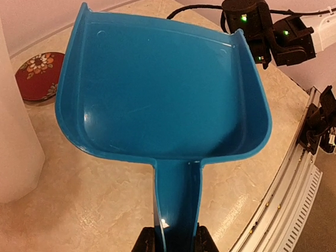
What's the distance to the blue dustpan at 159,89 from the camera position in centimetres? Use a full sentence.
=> From the viewpoint of this photo, the blue dustpan at 159,89 is 12.2 cm away.
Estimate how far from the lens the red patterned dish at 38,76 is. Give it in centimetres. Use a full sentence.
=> Along the camera's viewing axis, the red patterned dish at 38,76 is 43.6 cm out.
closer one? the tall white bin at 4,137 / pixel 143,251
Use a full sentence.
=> Between the tall white bin at 4,137 and pixel 143,251, the lens is nearest to pixel 143,251.
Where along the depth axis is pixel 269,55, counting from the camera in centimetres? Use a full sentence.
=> The camera depth at pixel 269,55 is 31.8 cm.
